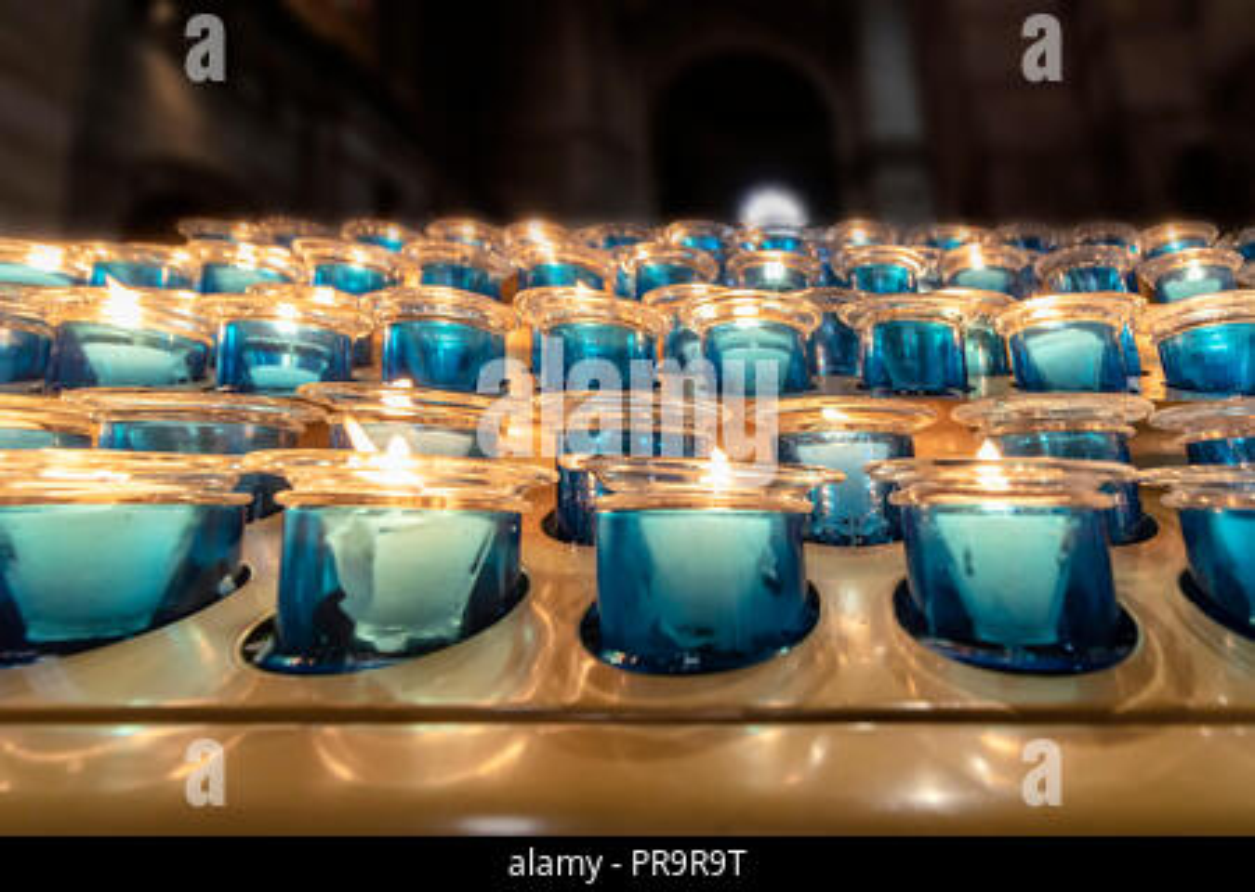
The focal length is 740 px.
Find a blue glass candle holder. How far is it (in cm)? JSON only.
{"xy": [391, 553], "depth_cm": 16.5}
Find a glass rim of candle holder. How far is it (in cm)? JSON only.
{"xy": [400, 480], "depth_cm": 16.6}
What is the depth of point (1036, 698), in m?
0.156
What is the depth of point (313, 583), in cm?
16.6
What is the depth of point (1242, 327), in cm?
22.8
